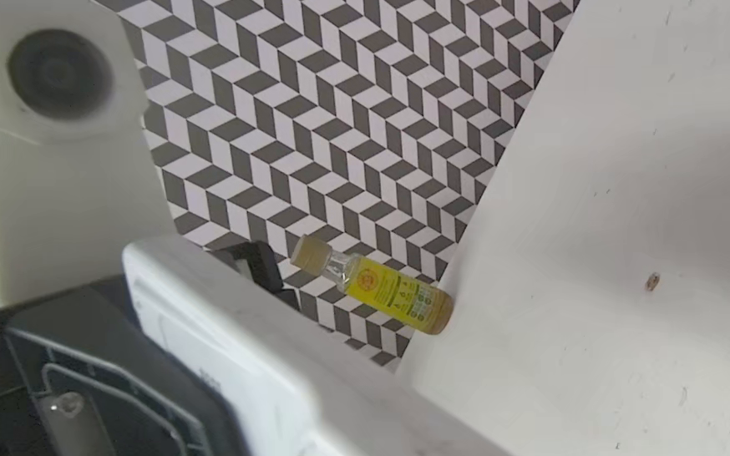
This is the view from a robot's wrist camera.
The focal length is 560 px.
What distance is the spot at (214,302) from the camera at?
128 mm

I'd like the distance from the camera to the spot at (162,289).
142 mm

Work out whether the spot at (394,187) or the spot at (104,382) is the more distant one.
The spot at (394,187)

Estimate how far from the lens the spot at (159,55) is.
635 mm

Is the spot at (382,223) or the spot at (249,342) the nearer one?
The spot at (249,342)

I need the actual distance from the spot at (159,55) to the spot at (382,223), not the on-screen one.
266 mm

